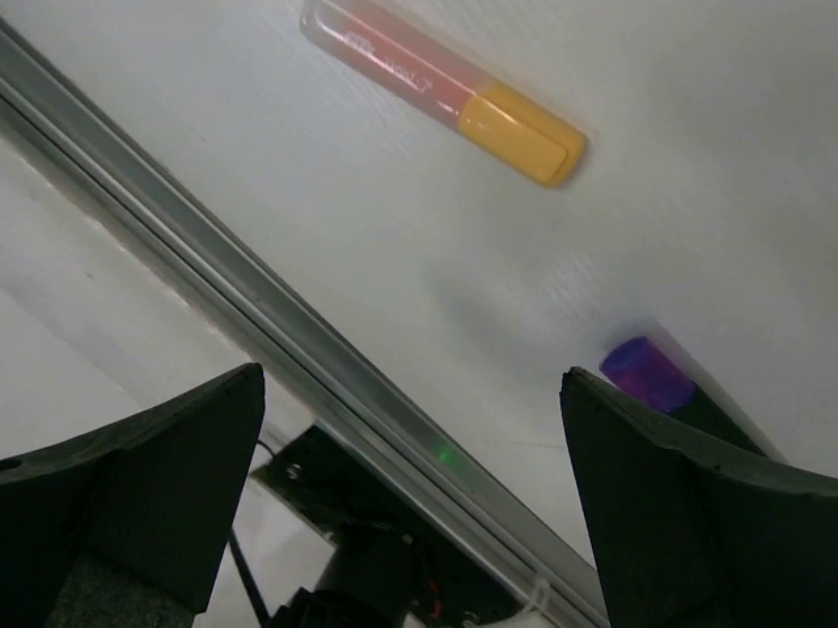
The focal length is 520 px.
Quick check: fingertips to the metal rail at column 368, row 415, along the approach axis, how far? No need to be exact. Reply in plain English.
Answer:
8 cm or so.
What advance is still needed to bring the fingertips level with the yellow-pink marker at column 356, row 32? No need to be exact. Reply in plain English.
Answer:
The yellow-pink marker at column 356, row 32: 12 cm.
How far do I need to slide sideways to line up with the metal rail at column 368, row 415? No need to be exact. Reply in plain English.
Answer:
From here, 3 cm to the left.
Tell me whether the yellow-pink marker at column 356, row 32 sits left of the fingers. (Y/N)
Answer:
Y.
